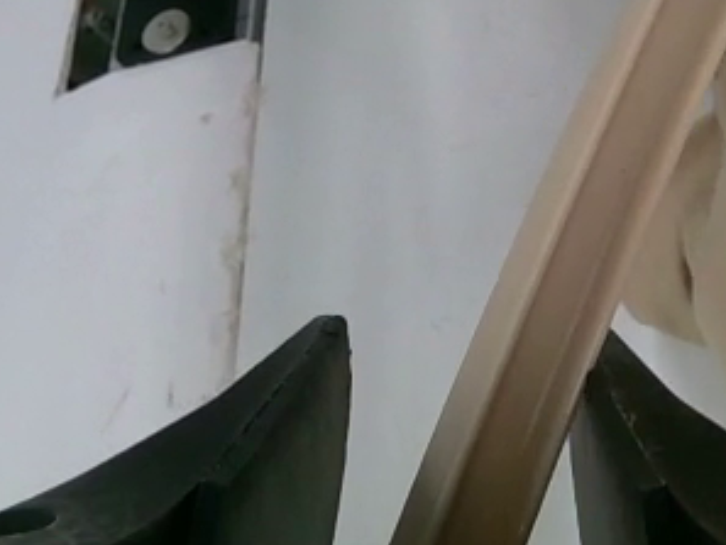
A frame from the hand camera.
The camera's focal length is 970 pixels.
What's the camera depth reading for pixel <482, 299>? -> 40.6 centimeters
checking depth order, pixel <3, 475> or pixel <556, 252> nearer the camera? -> Pixel <556, 252>
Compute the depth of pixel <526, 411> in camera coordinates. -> 12.0 centimeters
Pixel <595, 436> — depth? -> 10.7 centimeters
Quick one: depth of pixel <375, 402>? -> 40.7 centimeters
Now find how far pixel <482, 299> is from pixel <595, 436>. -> 30.1 centimeters
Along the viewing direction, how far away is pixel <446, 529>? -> 11.8 centimeters
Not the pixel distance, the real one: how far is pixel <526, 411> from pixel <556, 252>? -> 2.0 centimeters
